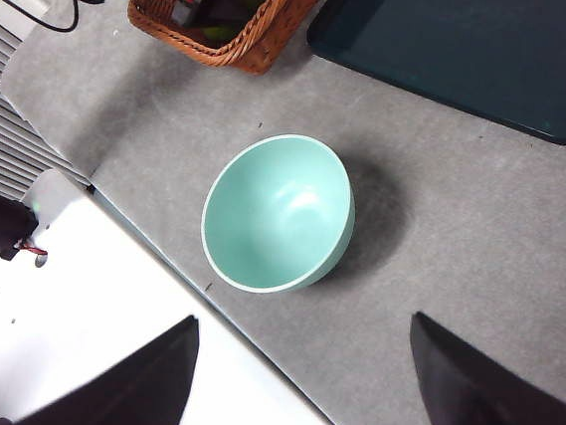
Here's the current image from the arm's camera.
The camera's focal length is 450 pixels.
* **farther object (pixel column 256, row 134 | pixel column 360, row 401):** pixel column 256, row 134
* **the teal bowl at column 277, row 212 observed depth:** 0.379 m
* **less depth (pixel column 68, row 181 vs pixel column 207, row 21):** pixel column 207, row 21
* **pixel column 422, row 275 vs pixel column 34, row 265 closest:** pixel column 422, row 275
* **depth at pixel column 50, row 45:** 0.671 m
